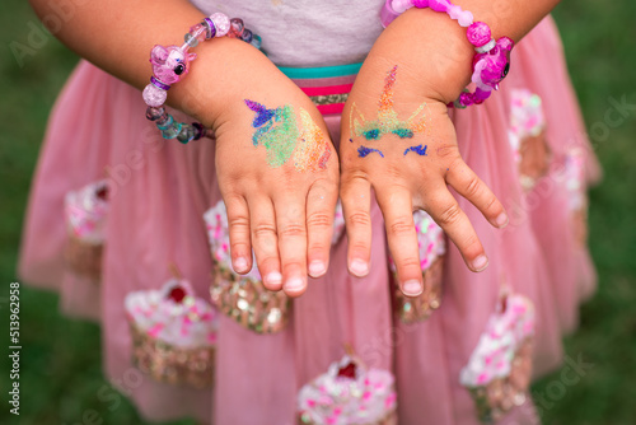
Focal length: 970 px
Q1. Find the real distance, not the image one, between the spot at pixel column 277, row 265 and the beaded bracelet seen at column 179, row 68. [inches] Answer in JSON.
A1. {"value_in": 3.3}

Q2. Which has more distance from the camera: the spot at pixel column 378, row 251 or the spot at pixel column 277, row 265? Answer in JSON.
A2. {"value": "spot at pixel column 378, row 251"}

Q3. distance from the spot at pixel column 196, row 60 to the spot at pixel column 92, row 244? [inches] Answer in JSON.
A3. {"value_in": 6.3}

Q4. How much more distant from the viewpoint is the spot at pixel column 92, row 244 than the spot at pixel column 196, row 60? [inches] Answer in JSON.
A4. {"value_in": 4.8}

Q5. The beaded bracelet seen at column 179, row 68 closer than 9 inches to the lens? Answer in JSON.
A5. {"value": false}

